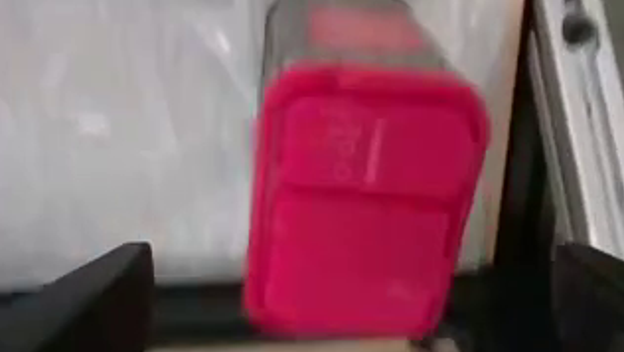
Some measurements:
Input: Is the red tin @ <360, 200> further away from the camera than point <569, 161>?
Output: No.
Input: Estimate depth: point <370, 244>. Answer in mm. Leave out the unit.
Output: 149
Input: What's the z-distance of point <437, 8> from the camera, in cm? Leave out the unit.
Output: 21.1
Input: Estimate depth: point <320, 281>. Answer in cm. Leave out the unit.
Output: 15.2
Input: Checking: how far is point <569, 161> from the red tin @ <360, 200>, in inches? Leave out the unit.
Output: 3.4
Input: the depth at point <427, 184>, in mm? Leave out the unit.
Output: 143
